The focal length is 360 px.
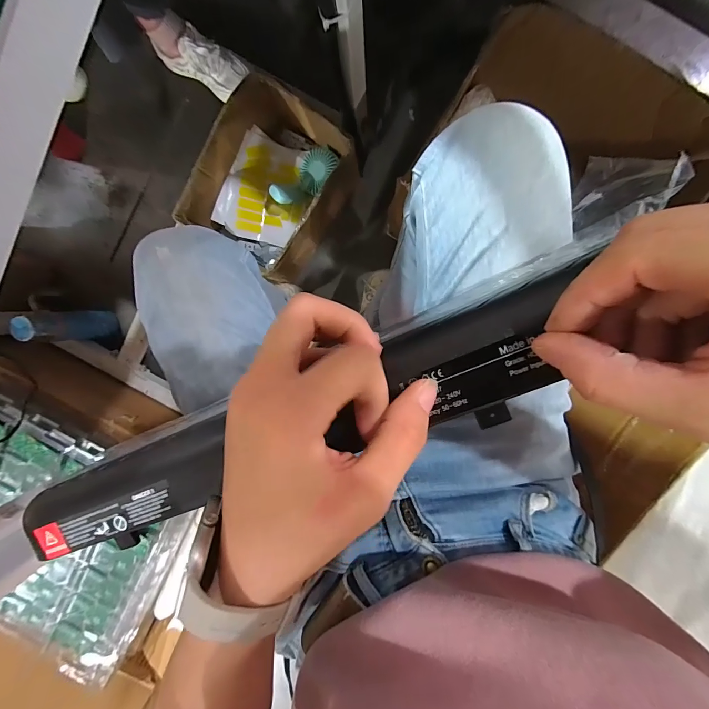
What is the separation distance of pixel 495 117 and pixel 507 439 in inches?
11.00

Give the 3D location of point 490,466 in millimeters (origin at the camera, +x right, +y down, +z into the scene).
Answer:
(125, 102, 329)

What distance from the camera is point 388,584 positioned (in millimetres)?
288

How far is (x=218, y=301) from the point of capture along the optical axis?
35.3 centimetres

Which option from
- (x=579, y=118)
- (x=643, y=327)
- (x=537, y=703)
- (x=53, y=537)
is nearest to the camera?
(x=643, y=327)

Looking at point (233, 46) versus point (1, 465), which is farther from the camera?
point (233, 46)

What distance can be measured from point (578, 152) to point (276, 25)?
77.5 cm

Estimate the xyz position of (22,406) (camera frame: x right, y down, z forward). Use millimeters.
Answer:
(-619, 98, 670)

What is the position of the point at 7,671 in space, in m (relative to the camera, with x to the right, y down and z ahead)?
(-0.854, 0.781, 0.883)

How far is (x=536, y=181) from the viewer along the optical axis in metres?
0.292

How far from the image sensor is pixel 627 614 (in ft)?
0.850

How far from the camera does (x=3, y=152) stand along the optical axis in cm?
17.7

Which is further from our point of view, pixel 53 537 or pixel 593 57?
pixel 593 57

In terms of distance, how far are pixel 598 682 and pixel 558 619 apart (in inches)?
1.31

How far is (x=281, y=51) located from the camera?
90.6 centimetres

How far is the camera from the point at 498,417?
0.550ft

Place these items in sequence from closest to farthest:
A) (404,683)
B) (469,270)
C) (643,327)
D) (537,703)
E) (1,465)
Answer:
(643,327) → (537,703) → (404,683) → (469,270) → (1,465)

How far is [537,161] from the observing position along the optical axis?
0.956 feet

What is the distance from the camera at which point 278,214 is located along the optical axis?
86.8 cm

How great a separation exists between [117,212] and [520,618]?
1177mm

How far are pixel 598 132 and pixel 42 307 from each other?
117.3 cm

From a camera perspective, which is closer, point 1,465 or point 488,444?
point 488,444

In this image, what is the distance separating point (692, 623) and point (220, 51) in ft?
3.529
